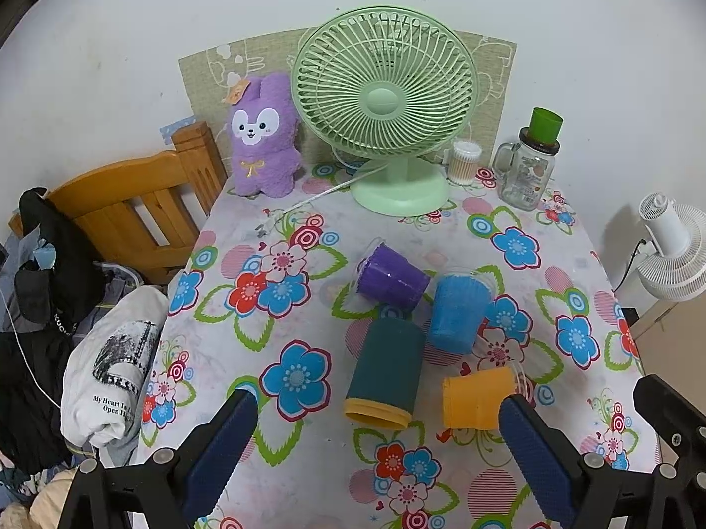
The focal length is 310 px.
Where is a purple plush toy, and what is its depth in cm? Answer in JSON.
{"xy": [262, 119], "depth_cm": 41.5}
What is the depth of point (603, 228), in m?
0.71
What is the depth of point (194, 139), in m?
0.44
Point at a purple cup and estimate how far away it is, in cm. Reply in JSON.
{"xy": [389, 278], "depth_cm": 34.8}
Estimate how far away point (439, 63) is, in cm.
24.1
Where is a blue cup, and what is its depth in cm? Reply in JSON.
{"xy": [463, 296], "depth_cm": 32.9}
